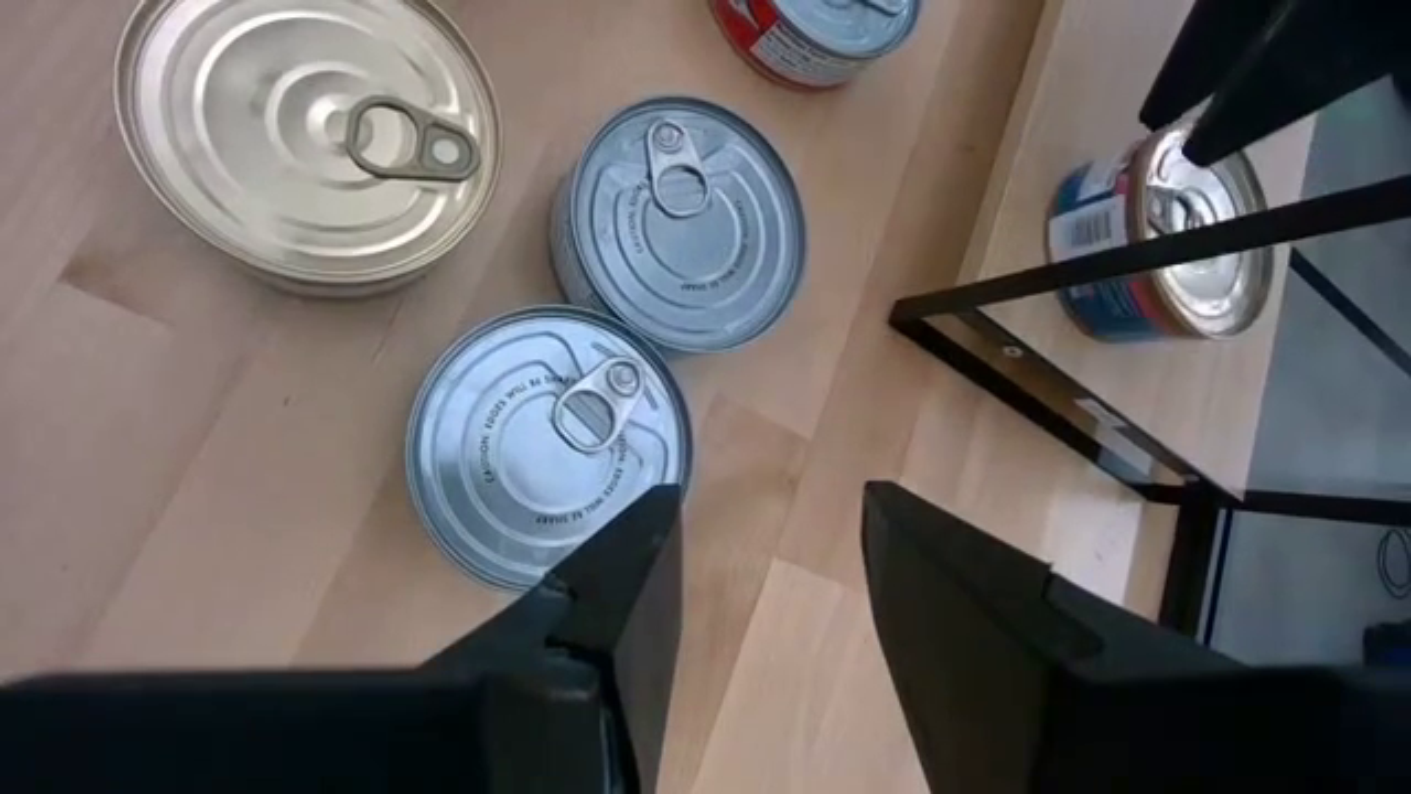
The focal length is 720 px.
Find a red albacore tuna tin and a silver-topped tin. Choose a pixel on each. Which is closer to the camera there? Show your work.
Red albacore tuna tin: pixel (810, 43), depth: about 27.1 cm
Silver-topped tin: pixel (252, 76), depth: about 17.6 cm
Compare the depths: 17.6 < 27.1
Answer: silver-topped tin
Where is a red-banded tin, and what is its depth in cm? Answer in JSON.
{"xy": [1138, 197], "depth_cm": 25.9}
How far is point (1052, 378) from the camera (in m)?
0.302
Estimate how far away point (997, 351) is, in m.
0.301
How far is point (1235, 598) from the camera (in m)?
0.376
